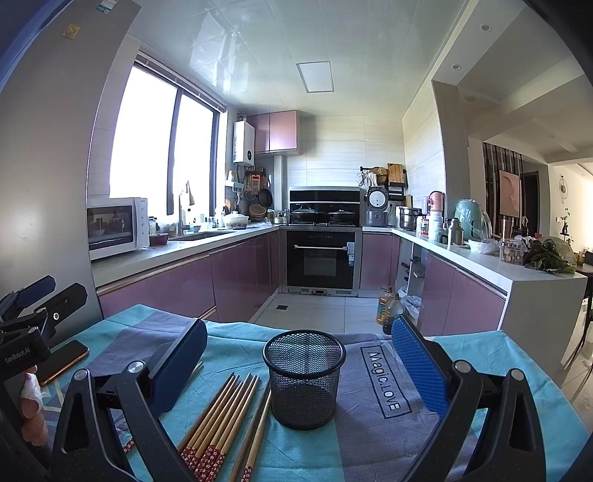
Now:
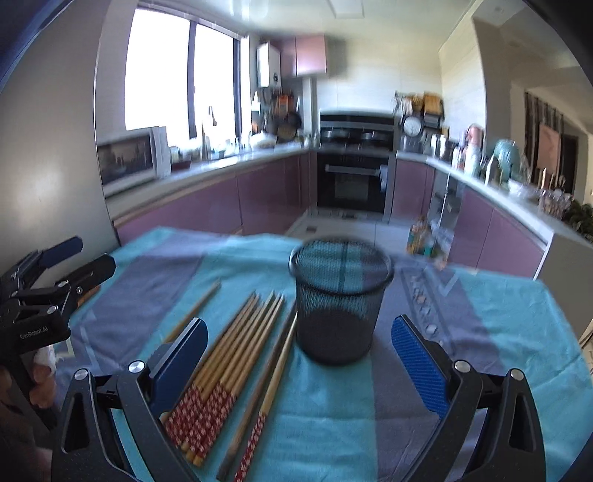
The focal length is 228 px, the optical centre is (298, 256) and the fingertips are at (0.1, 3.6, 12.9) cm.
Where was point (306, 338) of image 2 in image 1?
[280, 409]
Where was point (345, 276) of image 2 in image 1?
[308, 361]
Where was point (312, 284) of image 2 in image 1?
[282, 370]
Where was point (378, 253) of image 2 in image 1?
[335, 341]
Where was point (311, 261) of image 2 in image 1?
[280, 350]
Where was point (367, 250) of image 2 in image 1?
[326, 339]
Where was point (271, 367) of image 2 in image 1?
[252, 433]
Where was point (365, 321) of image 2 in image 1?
[328, 394]
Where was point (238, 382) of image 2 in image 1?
[226, 444]
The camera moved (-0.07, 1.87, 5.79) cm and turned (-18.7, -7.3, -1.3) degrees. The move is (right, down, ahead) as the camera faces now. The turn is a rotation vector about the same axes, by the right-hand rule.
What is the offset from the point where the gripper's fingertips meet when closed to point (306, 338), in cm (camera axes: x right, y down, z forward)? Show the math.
Same point in image 1: (280, 409)
Lens distortion: too large to triangulate
Estimated depth ≈ 19.7 cm
Right of the camera ≈ 0.8 cm
Down from the camera ≈ 7.4 cm
Offset = (right, down, depth) - fingertips = (0.8, 7.4, 19.7) - (0.1, 3.6, 12.9) = (0.7, 3.8, 6.8) cm
Between the fingers? no
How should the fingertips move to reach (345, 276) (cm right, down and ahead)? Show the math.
Same point in image 1: (308, 361)
Lens distortion: small
Without the rotation = (308, 361) rotated by (18.7, 7.3, 1.3) degrees = (334, 281)
Disparity in x = 334 - 345 = -11 px
Pixels from centre = 334 - 298 = 36 px
Depth = (focal length × move right - pixels from centre × move ahead) / disparity = (228 × (-0.07) - 36 × 5.79) / (-11) = (-15.96 - 208.44) / (-11) = -224.4 / (-11) = 20.4 cm
Right of the camera = (x - centre x) × depth / focal length = (345 - 298) × 20.4 / 228 = 4.2 cm
Down from the camera = (y - centre y) × depth / focal length = (276 - 256) × 20.4 / 228 = 1.8 cm
Offset = (right, down, depth) - fingertips = (4.2, 1.8, 20.4) - (0.1, 3.6, 12.9) = (4.1, -1.8, 7.5) cm
Between the fingers? no
